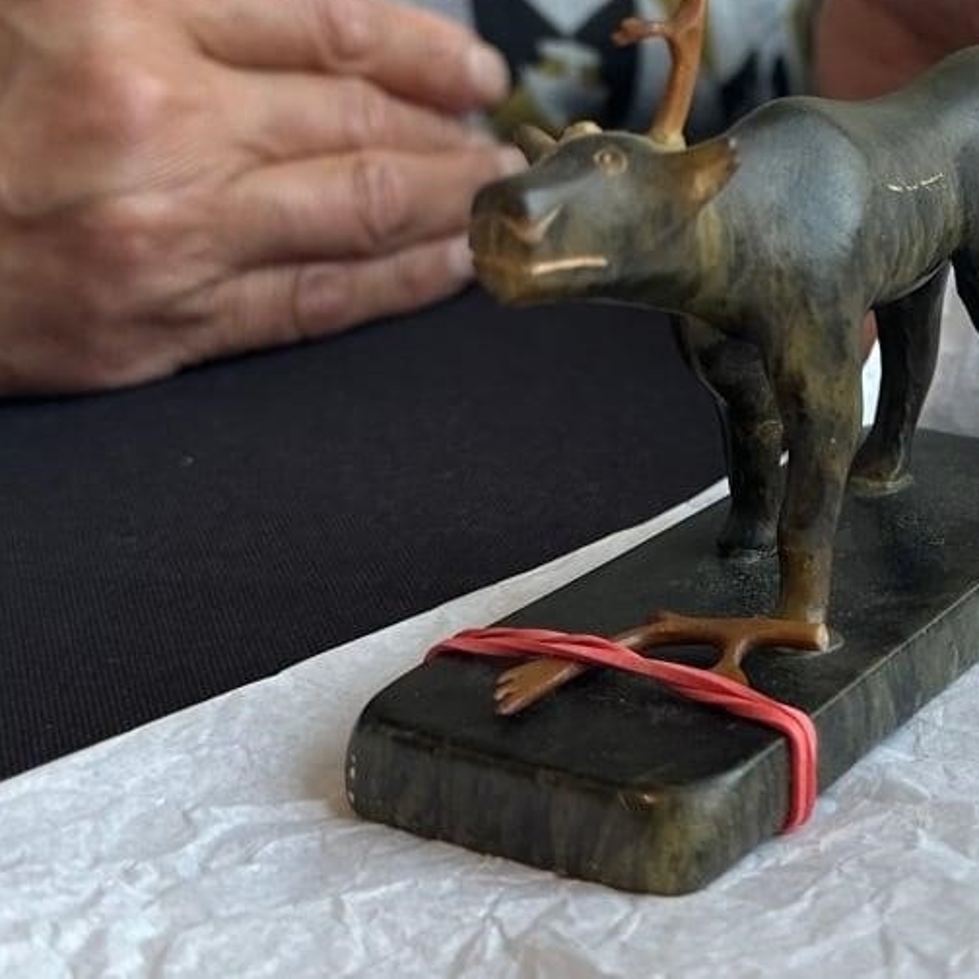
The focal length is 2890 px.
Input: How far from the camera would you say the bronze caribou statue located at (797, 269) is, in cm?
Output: 51 cm
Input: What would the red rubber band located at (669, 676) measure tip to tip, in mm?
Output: 68 mm
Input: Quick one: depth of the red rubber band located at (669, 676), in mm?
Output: 503 mm
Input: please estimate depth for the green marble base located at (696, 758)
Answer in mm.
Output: 485 mm
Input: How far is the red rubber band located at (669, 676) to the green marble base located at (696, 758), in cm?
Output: 2 cm
